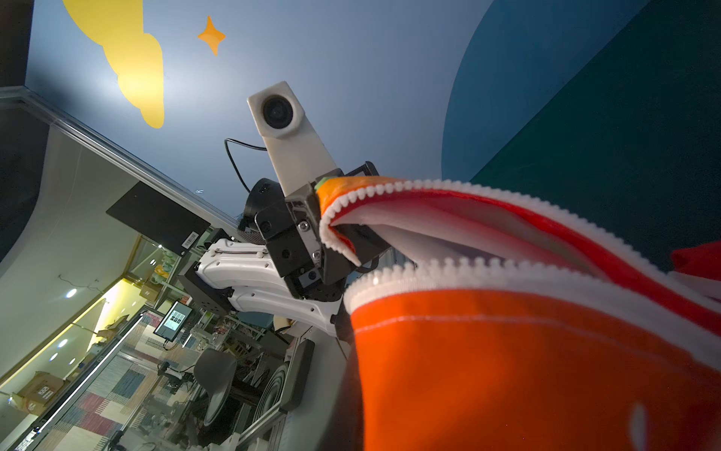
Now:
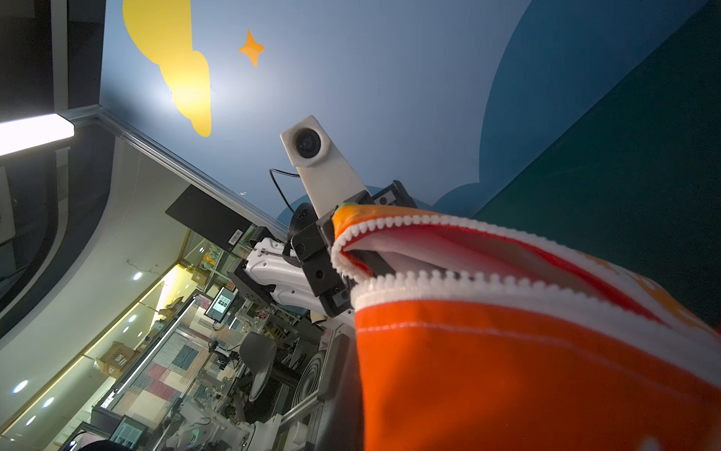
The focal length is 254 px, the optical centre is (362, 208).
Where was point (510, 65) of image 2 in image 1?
[468, 70]
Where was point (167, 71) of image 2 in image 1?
[112, 53]
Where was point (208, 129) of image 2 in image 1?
[160, 119]
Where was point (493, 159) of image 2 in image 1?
[453, 159]
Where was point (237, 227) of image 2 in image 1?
[192, 229]
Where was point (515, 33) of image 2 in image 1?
[471, 40]
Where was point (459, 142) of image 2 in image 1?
[422, 142]
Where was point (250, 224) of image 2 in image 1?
[207, 226]
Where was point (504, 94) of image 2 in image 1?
[462, 97]
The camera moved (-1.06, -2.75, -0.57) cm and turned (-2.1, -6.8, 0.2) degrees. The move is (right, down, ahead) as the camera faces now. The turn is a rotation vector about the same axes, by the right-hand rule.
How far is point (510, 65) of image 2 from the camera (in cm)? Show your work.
Same point in image 1: (468, 70)
Lens distortion: small, but non-square pixels can throw off triangulation
Depth by eye ≈ 50.2 cm
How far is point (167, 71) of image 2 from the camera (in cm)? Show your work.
Same point in image 1: (112, 53)
Lens distortion: small, but non-square pixels can throw off triangulation
Depth by eye ≈ 62.9 cm
